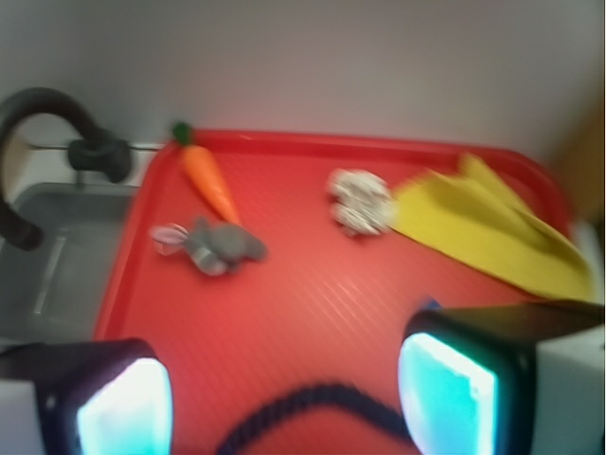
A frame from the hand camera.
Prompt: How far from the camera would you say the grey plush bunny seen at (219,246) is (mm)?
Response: about 246 mm

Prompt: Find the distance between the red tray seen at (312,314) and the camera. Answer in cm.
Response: about 26.2 cm

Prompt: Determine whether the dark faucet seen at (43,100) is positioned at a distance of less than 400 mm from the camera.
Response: yes

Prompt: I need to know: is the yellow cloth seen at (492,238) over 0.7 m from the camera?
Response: no

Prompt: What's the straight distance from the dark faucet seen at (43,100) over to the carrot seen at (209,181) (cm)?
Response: about 14.6 cm

